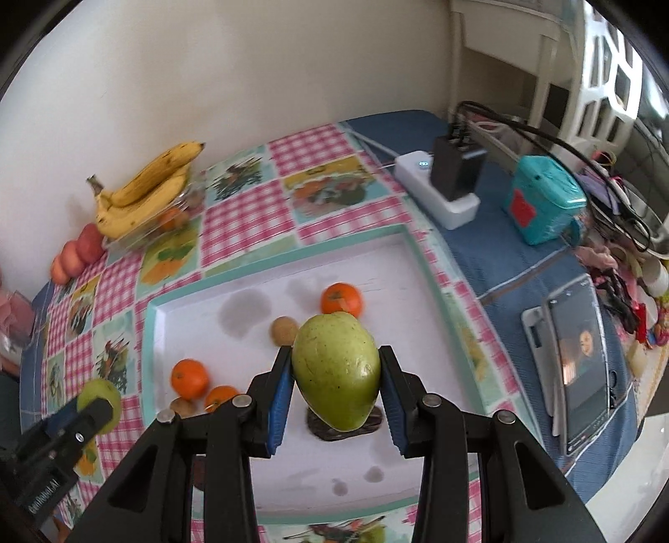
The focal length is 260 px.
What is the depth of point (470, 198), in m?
0.248
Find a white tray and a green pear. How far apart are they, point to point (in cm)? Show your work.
White tray: pixel (217, 319), depth ~ 24.6 cm
Green pear: pixel (335, 355), depth ~ 9.6 cm
Gap across the image ~ 12.2 cm
Depth gap = 24.6 - 9.6 = 15.0 cm
Distance = sqrt(gap across the image**2 + depth gap**2) = sqrt(12.2**2 + 15.0**2) = 19.3 cm
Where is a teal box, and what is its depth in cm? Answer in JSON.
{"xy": [544, 199], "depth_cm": 18.6}
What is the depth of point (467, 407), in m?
0.173
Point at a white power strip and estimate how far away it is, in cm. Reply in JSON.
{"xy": [412, 168], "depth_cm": 27.9}
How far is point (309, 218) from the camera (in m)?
0.284
